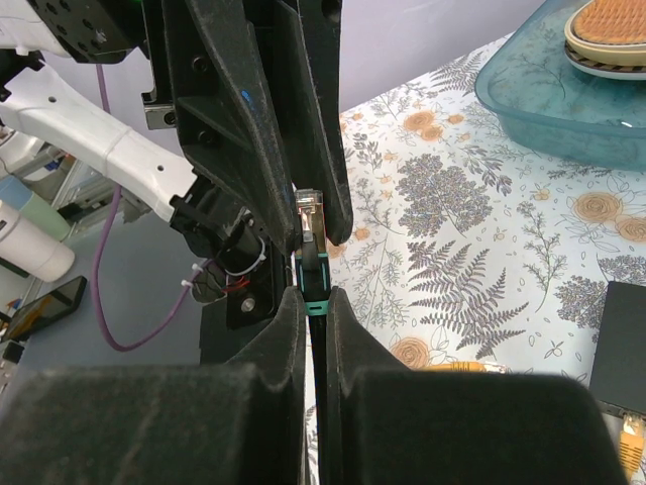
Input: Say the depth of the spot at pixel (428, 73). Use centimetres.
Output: 65.7 centimetres, roughly.
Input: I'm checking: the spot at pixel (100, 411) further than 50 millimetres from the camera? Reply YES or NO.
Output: NO
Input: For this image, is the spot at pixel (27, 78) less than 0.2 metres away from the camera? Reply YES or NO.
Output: NO
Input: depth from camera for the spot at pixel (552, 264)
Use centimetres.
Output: It's about 37.3 centimetres away.
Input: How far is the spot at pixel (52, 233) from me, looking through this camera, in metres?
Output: 0.837 metres from the camera.
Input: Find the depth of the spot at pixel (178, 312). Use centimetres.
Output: 56.1 centimetres.
